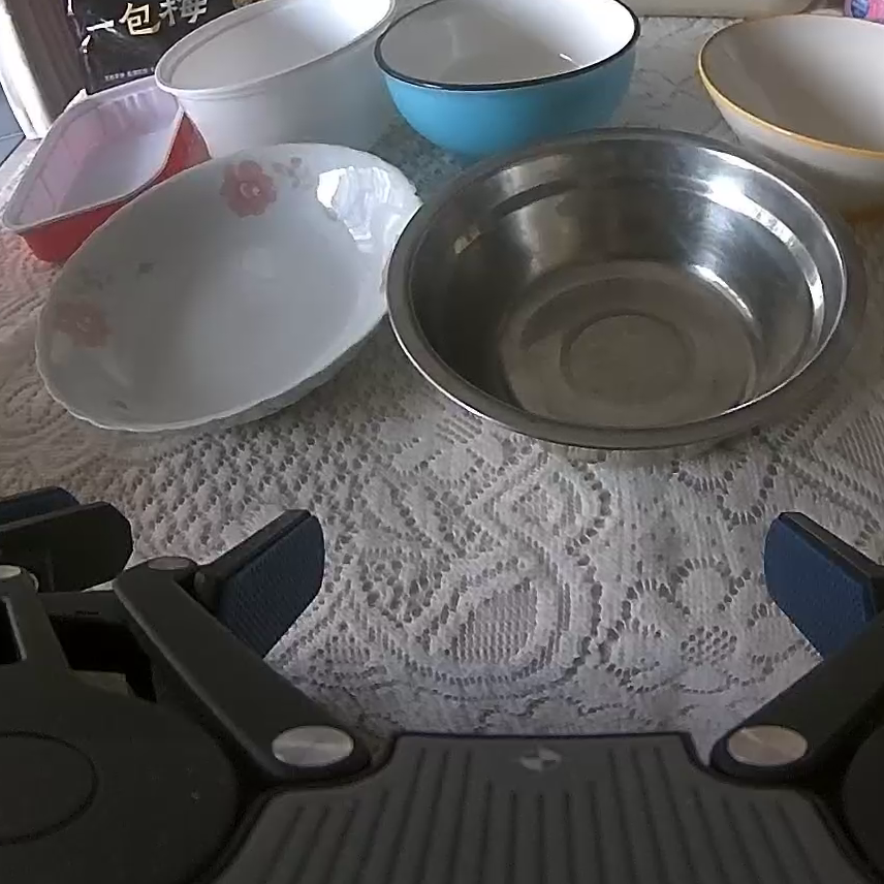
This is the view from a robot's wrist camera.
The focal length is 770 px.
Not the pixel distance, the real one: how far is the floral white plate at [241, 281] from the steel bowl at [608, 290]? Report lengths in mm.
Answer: About 179 millimetres.
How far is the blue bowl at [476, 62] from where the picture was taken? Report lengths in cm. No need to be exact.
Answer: About 44 centimetres.
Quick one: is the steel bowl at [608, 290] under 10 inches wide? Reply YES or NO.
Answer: YES.
